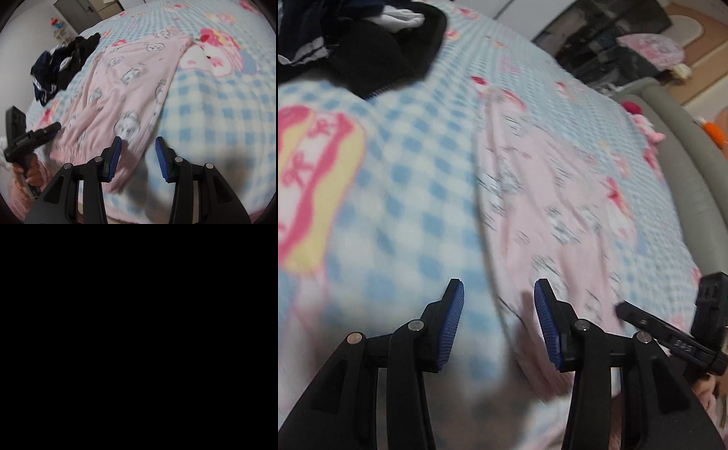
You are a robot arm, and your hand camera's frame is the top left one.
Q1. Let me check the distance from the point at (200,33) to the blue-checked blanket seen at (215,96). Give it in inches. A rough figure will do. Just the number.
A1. 9

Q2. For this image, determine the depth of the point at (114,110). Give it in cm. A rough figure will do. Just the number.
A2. 15

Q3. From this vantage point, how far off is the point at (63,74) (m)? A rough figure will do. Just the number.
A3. 0.32

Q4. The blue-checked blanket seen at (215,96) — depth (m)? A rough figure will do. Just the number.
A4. 0.10

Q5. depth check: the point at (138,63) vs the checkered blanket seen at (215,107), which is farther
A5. point at (138,63)

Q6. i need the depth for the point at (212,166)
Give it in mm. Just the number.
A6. 62

